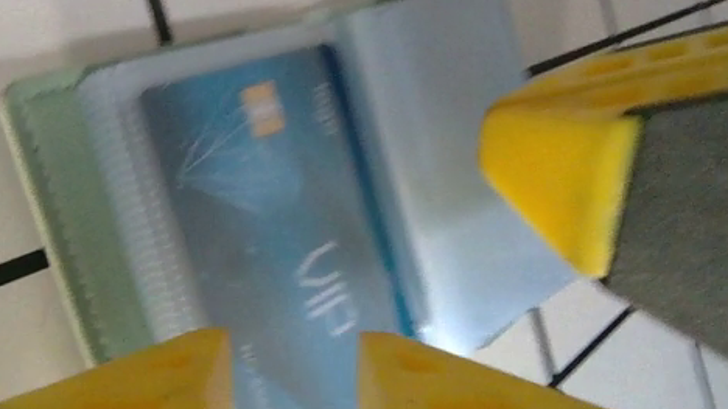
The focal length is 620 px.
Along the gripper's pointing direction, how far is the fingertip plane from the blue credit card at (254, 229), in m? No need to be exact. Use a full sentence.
To be level with the blue credit card at (254, 229), the gripper must still advance 0.04 m.
